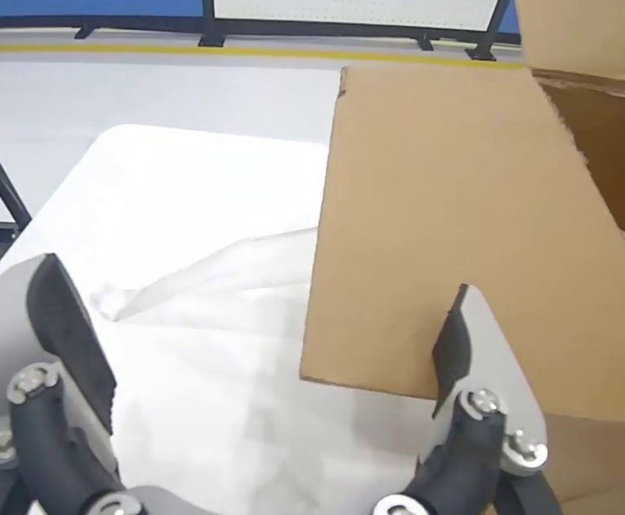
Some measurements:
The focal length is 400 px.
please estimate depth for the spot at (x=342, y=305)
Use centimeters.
14.0cm.
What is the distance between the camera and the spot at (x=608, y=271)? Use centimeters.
14.8cm.
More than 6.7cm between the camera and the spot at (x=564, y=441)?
Yes.
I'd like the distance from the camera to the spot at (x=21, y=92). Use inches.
62.4in.
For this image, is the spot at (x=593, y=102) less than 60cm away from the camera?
Yes.
